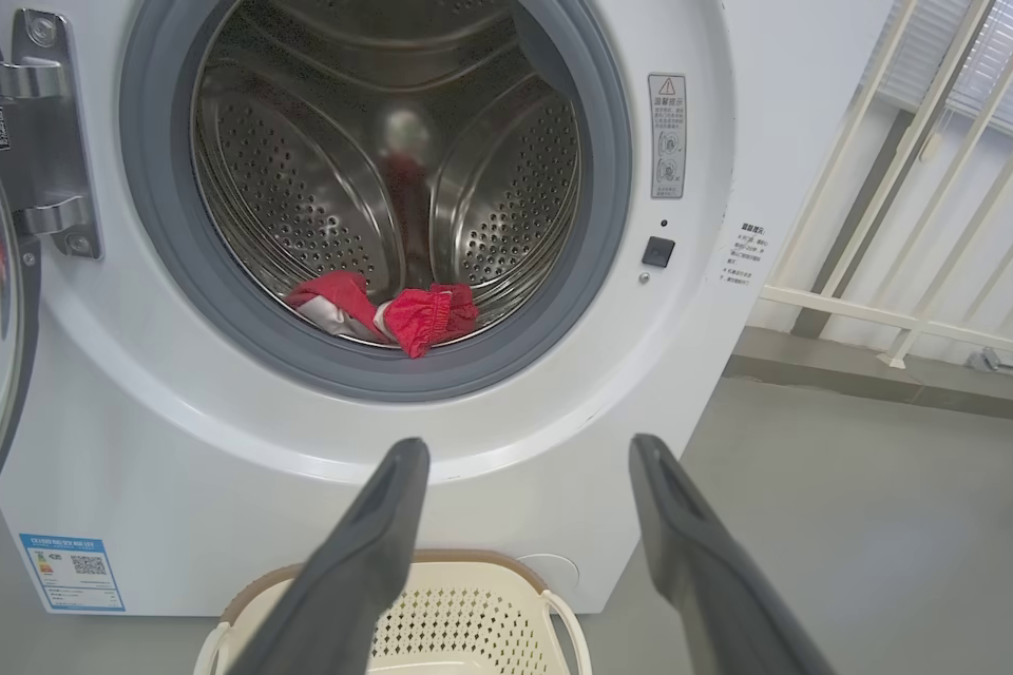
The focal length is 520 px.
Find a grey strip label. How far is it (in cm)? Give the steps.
Location: (666, 135)
Endpoints: (667, 74), (667, 198)
Size in the image = 198 - 74 = 124 px
True size ≈ 8.0 cm
Depth = focal length × true size / size in the image = 520 × 8.0 / 124 = 33.5 cm
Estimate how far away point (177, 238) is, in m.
0.333
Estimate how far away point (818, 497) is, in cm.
93.7
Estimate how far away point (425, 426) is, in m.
0.449
